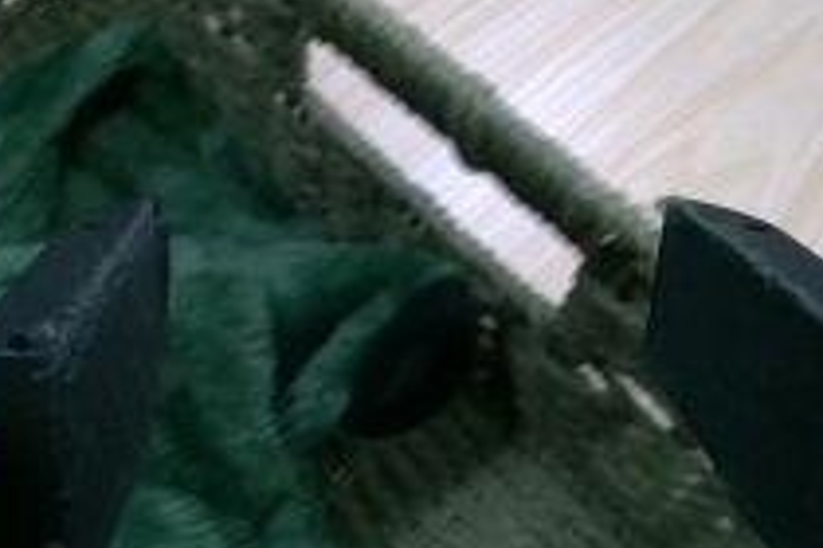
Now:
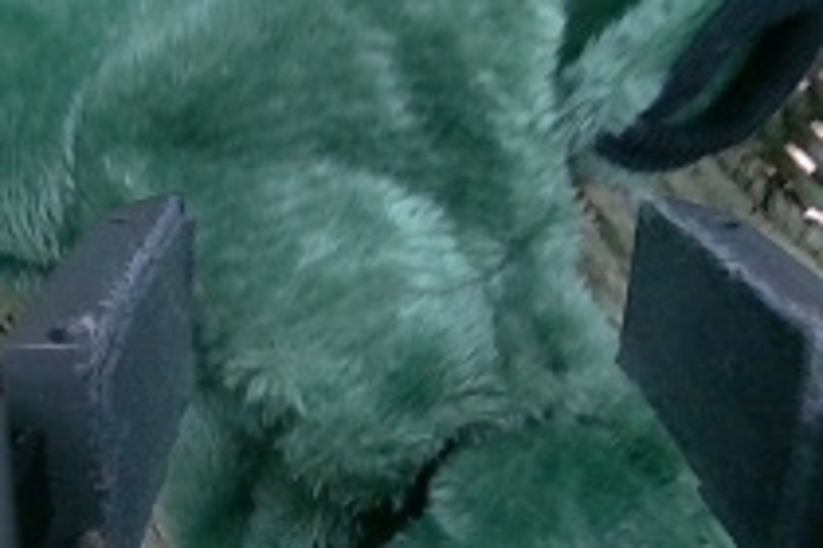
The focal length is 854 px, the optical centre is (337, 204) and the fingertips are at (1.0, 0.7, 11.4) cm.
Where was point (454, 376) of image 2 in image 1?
out of view
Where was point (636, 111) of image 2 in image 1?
[337, 413]
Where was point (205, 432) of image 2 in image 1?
out of view
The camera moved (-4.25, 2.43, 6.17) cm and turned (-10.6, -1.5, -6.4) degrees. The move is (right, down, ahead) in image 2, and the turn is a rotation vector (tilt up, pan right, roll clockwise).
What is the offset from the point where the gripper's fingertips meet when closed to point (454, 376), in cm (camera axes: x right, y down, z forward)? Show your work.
Match in image 1: out of view, so can't triangulate
Depth ≈ 11.0 cm
Right of the camera = (x − centre x) × depth ÷ focal length = (454 − 337) × 11.0 ÷ 854 = 1.5 cm
Down from the camera = (y − centre y) × depth ÷ focal length = (376 − 204) × 11.0 ÷ 854 = 2.2 cm
From the fingertips = (right, down, depth) − fingertips = (1.5, 2.2, 11.0) − (1.0, 0.7, 11.4) = (0.5, 1.5, -0.4) cm
If I closed now, would that point be between the fingertips? maybe
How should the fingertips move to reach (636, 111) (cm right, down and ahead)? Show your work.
Match in image 1: (337, 413)
Lens distortion: small
Corrected for the turn = (337, 413) rotated by (10.6, 1.5, 6.4) degrees = (345, 251)
Shift in x = 345 − 636 = -291 px
Pixels from centre = 345 − 337 = 8 px
Depth = (focal length × move right − pixels from centre × move ahead) ÷ shift = (854 × (-4.25) − 8 × 6.17) ÷ (-291) = (-3629.5 − 49.36) ÷ (-291) = -3678.86 ÷ (-291) = 12.6 cm
Right of the camera = (x − centre x) × depth ÷ focal length = (636 − 337) × 12.6 ÷ 854 = 4.4 cm
Down from the camera = (y − centre y) × depth ÷ focal length = (111 − 204) × 12.6 ÷ 854 = -1.4 cm
From the fingertips = (right, down, depth) − fingertips = (4.4, -1.4, 12.6) − (1.0, 0.7, 11.4) = (3.4, -2.1, 1.2) cm
If I closed now, would that point be between the fingertips? no
